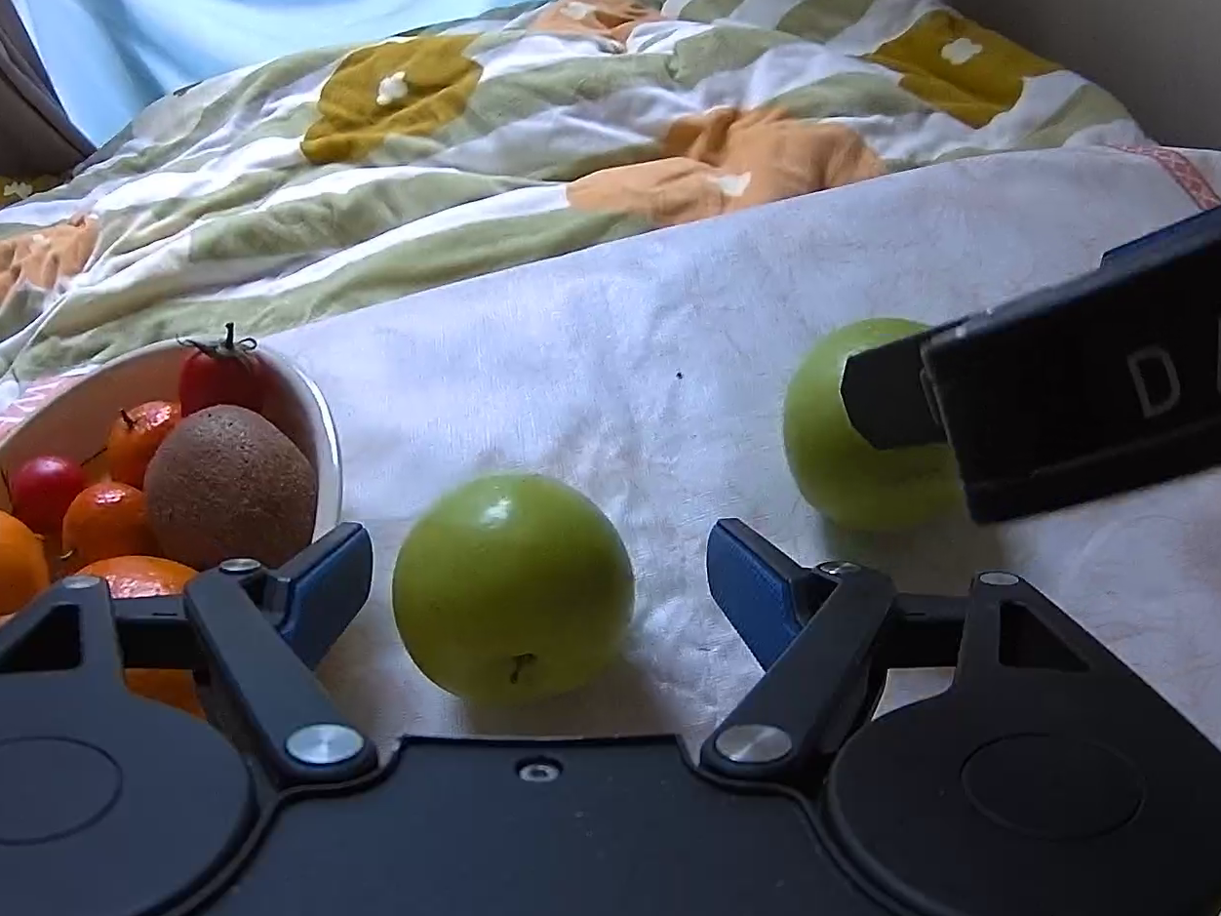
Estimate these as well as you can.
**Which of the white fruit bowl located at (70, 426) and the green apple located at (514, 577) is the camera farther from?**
The more distant is the white fruit bowl.

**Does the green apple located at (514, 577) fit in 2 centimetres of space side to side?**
no

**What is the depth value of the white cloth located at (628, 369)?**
Close to 0.240 metres.

